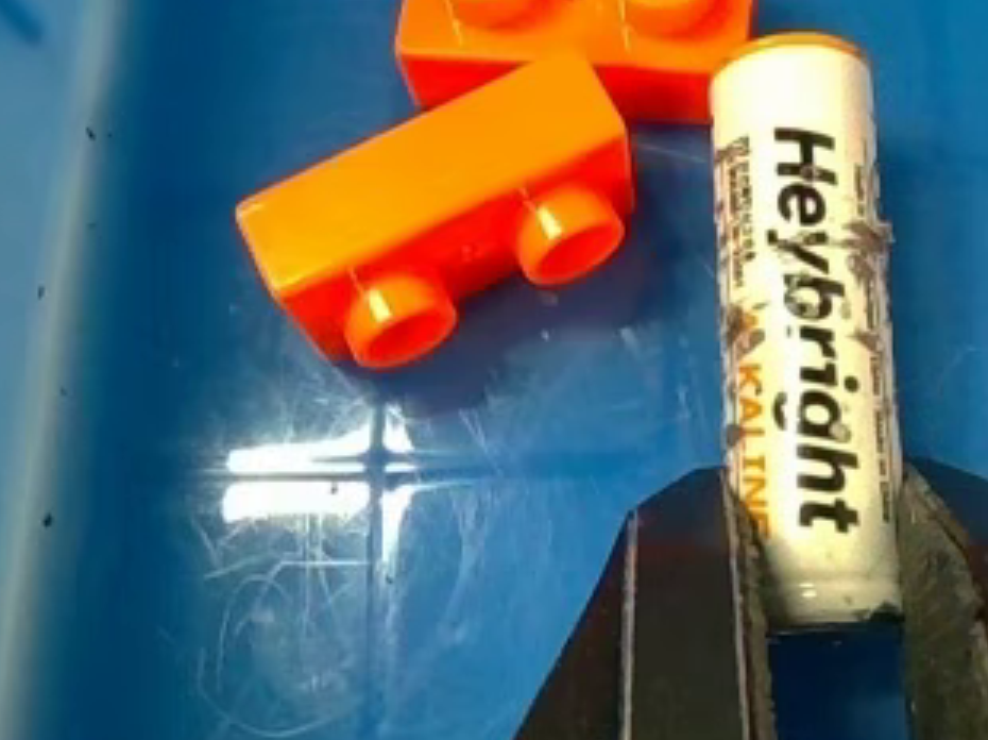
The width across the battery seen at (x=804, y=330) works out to 14 millimeters.
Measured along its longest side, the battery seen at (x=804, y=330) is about 49 millimeters.
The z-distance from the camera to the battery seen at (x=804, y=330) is 100 millimeters.
